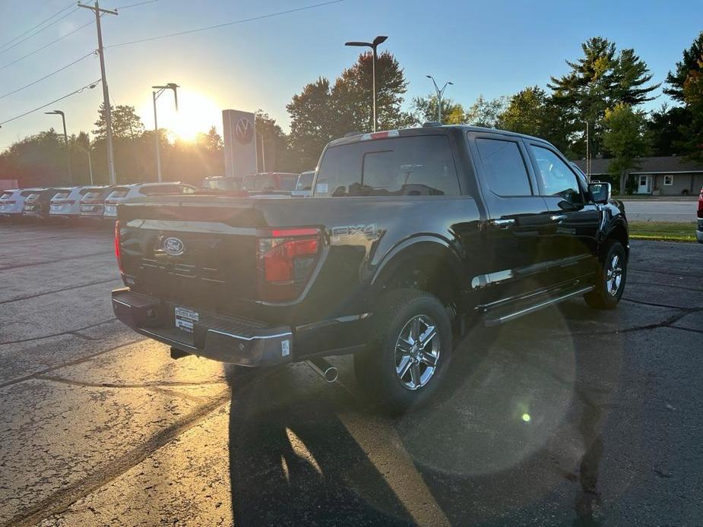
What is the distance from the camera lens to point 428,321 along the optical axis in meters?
3.60

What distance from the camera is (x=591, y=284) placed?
5.69 m

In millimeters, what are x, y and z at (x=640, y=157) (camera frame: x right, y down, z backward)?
(29492, -10827, -51250)

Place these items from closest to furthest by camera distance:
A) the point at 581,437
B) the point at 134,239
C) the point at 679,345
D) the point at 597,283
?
the point at 581,437 < the point at 134,239 < the point at 679,345 < the point at 597,283

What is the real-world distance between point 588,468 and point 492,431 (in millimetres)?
594

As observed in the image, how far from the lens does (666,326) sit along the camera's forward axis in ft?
17.3

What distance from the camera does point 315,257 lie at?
2.87 m

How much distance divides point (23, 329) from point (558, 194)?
20.0ft

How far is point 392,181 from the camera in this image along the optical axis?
4355 mm

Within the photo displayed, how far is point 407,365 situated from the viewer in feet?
11.4

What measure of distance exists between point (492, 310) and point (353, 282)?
5.36 ft

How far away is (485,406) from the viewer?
3545 millimetres

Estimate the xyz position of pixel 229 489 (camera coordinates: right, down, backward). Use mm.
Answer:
(-639, 1189, -2639)

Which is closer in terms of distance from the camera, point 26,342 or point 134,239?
point 134,239

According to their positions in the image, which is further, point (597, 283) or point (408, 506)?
point (597, 283)

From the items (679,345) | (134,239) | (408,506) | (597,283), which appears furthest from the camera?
(597,283)

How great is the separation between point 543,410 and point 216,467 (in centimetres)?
218

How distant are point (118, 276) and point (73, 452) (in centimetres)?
639

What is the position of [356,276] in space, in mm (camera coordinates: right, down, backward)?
(28, 77, -3066)

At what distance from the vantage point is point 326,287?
293cm

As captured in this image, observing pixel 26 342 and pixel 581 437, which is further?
pixel 26 342

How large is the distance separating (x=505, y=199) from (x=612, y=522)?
2568 millimetres

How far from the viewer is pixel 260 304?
2832mm
